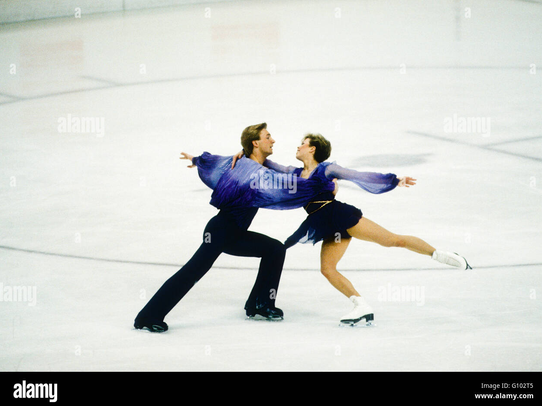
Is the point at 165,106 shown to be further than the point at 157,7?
No

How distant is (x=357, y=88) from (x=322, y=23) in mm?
11995

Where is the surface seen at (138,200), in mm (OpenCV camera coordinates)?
(-1424, -30, 19705)

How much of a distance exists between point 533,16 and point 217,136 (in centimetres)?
1843

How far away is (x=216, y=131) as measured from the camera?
83.9 ft

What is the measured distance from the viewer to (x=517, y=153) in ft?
73.7

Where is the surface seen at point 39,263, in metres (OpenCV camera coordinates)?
(-1.99, 0.52, 15.79)

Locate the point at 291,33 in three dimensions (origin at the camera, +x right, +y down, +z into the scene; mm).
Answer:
(450, -3678, 39685)

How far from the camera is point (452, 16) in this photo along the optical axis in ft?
140

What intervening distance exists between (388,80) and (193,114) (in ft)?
15.4

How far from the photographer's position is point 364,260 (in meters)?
15.7

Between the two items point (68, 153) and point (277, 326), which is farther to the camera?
point (68, 153)

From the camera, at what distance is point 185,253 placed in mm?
16251

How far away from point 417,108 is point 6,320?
1474 cm

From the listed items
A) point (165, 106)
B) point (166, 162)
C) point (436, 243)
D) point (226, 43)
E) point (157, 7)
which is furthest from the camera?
point (157, 7)

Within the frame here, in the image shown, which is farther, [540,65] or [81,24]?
[81,24]

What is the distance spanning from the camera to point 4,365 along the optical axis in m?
11.7

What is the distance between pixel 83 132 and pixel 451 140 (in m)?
5.57

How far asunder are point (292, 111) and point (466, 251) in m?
11.9

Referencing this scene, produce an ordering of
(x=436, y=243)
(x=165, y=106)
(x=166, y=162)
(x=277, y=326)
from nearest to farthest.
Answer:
(x=277, y=326) < (x=436, y=243) < (x=166, y=162) < (x=165, y=106)

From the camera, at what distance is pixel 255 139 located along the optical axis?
12906mm

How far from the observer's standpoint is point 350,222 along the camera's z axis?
1273cm

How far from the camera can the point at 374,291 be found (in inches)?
559
